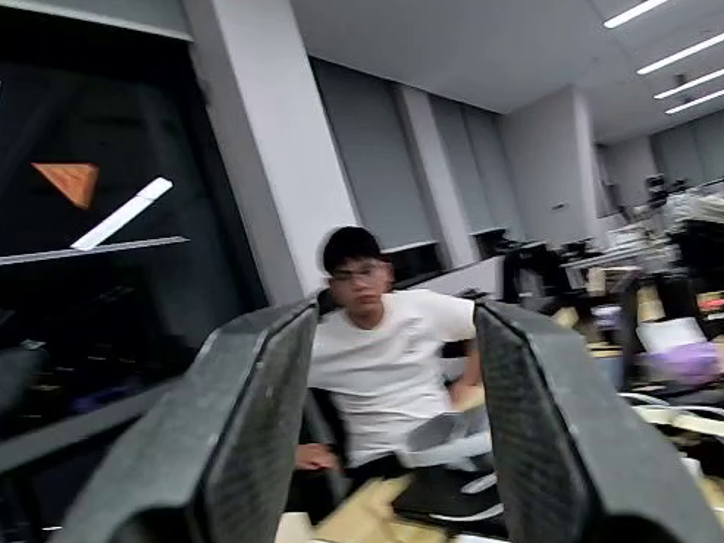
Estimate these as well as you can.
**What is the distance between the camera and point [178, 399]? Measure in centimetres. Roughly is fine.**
7 cm.

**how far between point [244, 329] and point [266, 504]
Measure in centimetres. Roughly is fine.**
3 cm.

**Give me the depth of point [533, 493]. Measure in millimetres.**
65 mm.

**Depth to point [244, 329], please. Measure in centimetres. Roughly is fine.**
8 cm.

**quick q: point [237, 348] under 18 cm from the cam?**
Yes.

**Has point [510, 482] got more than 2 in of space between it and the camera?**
Yes.

